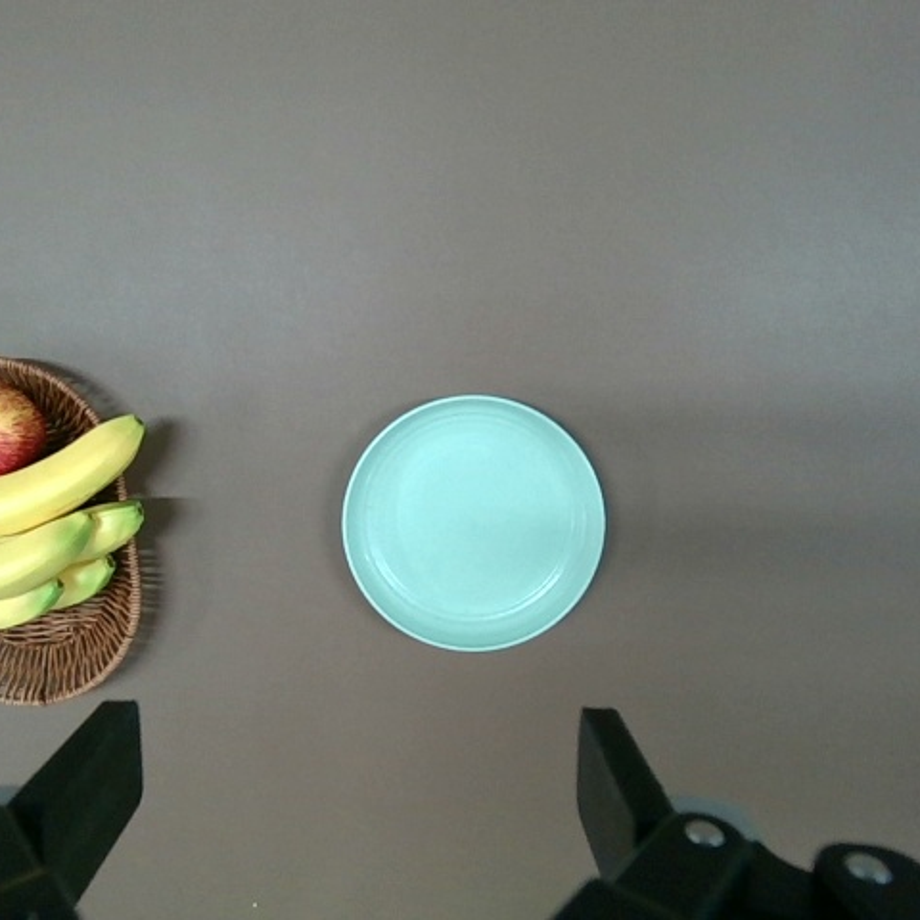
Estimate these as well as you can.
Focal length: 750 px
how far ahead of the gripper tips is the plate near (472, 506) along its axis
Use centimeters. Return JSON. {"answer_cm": 41.9}
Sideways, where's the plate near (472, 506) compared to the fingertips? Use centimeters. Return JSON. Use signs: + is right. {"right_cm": 5.9}
